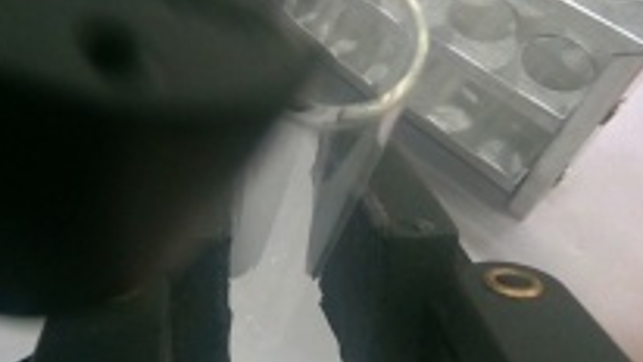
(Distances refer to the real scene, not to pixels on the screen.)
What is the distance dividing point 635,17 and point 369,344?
10.5cm

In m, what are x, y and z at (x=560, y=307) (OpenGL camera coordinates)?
(0.024, -0.013, -0.073)

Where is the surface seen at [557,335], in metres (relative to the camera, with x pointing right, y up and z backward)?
(0.022, -0.015, -0.068)

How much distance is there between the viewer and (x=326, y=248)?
3.63 inches

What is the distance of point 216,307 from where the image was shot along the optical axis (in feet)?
0.26

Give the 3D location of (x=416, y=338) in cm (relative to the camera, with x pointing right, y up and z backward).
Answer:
(1.1, -1.8, -8.1)

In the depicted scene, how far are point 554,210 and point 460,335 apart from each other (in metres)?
0.15

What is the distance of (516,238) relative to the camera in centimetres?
20.5

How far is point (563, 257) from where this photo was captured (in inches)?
7.99

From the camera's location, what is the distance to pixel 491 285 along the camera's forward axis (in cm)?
7.6

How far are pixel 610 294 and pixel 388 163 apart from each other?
0.13m

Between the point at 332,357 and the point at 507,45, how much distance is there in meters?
0.09

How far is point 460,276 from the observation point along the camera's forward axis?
0.253 ft

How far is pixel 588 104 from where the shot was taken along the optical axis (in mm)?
165

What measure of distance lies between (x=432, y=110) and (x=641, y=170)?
0.07 meters

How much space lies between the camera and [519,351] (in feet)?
0.21

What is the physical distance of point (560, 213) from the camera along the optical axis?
0.21 metres
